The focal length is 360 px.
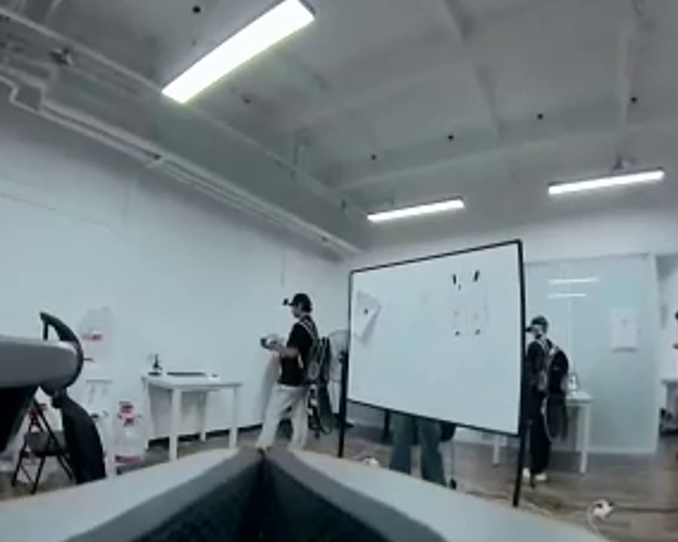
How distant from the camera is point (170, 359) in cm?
334.2

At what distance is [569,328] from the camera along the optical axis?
412.1 cm

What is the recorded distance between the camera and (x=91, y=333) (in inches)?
100.26

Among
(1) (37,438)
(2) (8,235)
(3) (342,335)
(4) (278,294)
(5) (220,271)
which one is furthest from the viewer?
(3) (342,335)

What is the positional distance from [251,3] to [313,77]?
105.5 cm

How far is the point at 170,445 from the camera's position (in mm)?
2806

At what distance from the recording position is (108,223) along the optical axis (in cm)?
289.3

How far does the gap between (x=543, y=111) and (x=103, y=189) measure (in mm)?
4652

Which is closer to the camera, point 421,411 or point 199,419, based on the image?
point 421,411

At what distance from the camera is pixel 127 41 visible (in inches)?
99.02

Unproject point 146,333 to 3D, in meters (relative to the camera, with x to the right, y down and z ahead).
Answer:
(-1.849, 0.615, 3.142)

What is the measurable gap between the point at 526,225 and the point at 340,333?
3057 millimetres

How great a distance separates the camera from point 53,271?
241.7 cm

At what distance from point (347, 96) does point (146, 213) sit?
2.38 meters

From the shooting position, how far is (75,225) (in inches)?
102.95

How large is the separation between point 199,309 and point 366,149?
115.74 inches

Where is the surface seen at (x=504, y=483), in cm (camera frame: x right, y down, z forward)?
(156.7, 189.2, 296.3)

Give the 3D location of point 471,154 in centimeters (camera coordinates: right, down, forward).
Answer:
(163.2, -140.1, 428.3)

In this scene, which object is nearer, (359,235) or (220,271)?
(220,271)

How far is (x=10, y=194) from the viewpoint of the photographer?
2130 mm

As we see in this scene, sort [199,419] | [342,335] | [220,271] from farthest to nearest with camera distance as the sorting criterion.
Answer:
[342,335], [220,271], [199,419]

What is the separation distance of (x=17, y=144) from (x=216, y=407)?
3.34m

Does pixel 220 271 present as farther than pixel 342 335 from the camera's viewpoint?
No
